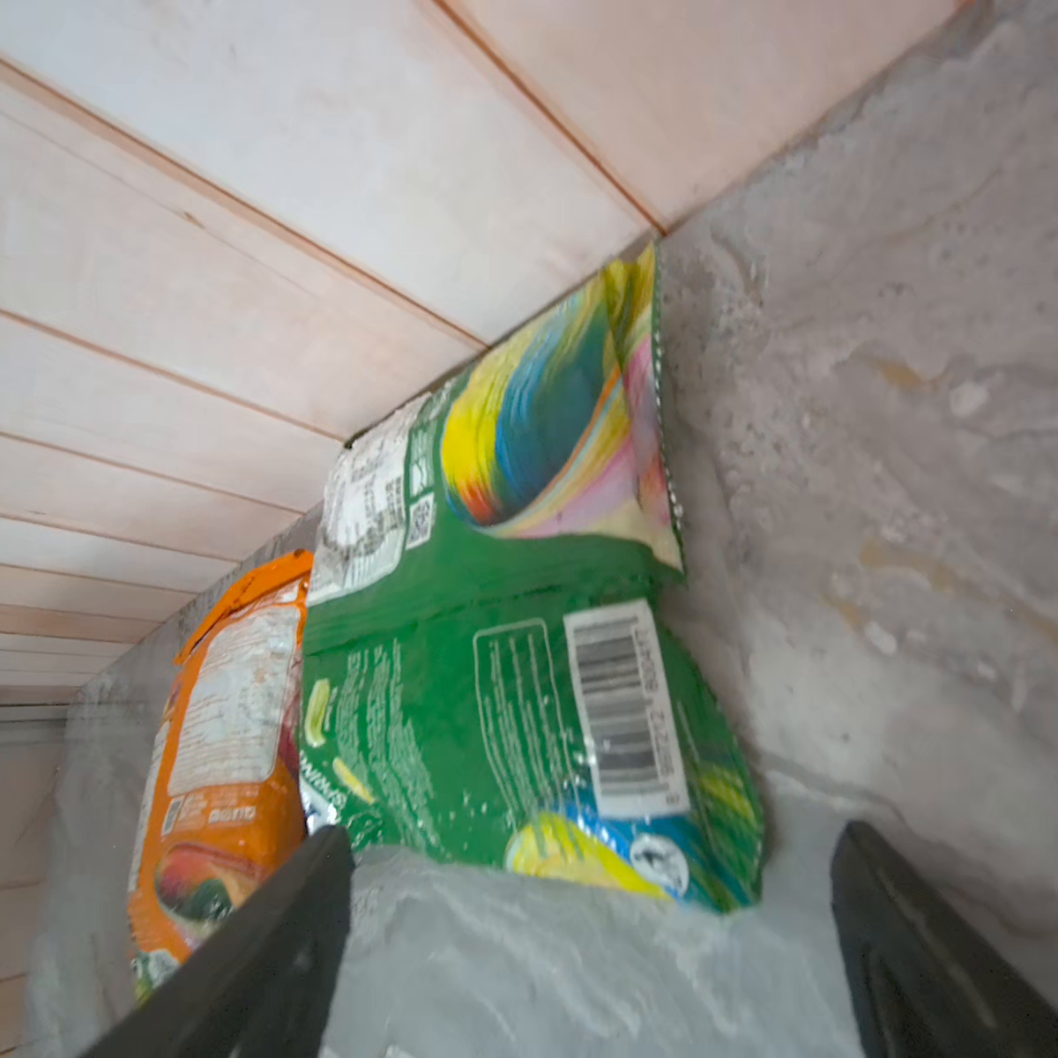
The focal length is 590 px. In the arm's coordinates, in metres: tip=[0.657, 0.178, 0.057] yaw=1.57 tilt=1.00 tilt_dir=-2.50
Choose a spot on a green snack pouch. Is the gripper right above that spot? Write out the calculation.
Green snack pouch: pixel (516, 733)
Spot straight below the gripper: (659, 843)
Gap right in the picture ≈ -0.028 m
Gap up in the picture ≈ 0.017 m
Picture right, in the arm's axes = (cos(yaw), sin(yaw)) = (cos(1.57), sin(1.57)) = (0.001, 1.000)
Picture up, in the arm's axes = (-sin(yaw), cos(yaw)) = (-1.000, 0.001)
Move = gap right × picture right + gap up × picture up = -0.028 × (0.001, 1.000) + 0.017 × (-1.000, 0.001) = (-0.017, -0.028) m
New position = tip + move = (0.657, 0.178) + (-0.017, -0.028) = (0.640, 0.150) m
Length of the move = √((-0.017)² + (-0.028)²) = 0.033 m
Lined up (within 0.02 m)? 0.033 ≥ 0.02, so no
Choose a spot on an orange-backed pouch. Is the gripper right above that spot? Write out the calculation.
Orange-backed pouch: pixel (221, 828)
Spot straight below the gripper: (659, 843)
Gap right in the picture ≈ -0.174 m
Gap up in the picture ≈ -0.017 m (measured in the arm's xy plane; from this camera angle, the point appears above the landing spot)
Picture right, in the arm's axes = (cos(yaw), sin(yaw)) = (cos(1.57), sin(1.57)) = (0.001, 1.000)
Picture up, in the arm's axes = (-sin(yaw), cos(yaw)) = (-1.000, 0.001)
Move = gap right × picture right + gap up × picture up = -0.174 × (0.001, 1.000) + (-0.017) × (-1.000, 0.001) = (0.017, -0.174) m
New position = tip + move = (0.657, 0.178) + (0.017, -0.174) = (0.674, 0.004) m
Length of the move = √(0.017² + (-0.174)²) = 0.175 m
Lined up (within 0.02 m)? 0.175 ≥ 0.02, so no
